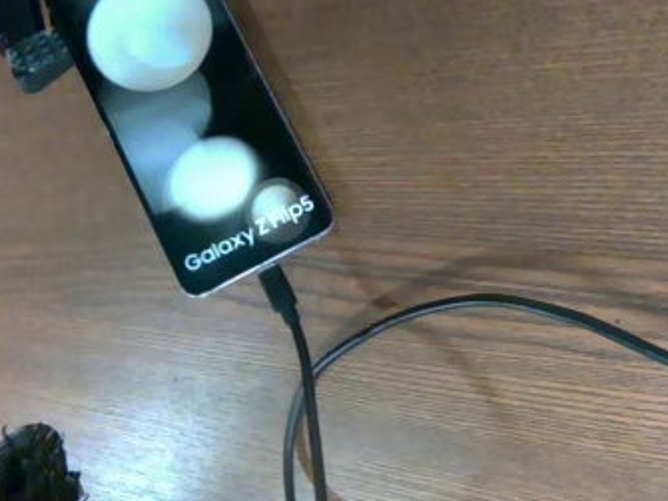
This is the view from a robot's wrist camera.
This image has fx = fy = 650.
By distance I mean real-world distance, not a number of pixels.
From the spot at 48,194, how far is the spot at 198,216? about 14.6 cm
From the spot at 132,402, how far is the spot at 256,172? about 16.6 cm
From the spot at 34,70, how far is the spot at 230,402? about 17.9 cm
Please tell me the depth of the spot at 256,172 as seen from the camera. about 28.2 cm
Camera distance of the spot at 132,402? about 37.0 cm
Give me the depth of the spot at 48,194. about 38.6 cm
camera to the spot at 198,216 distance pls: about 28.6 cm
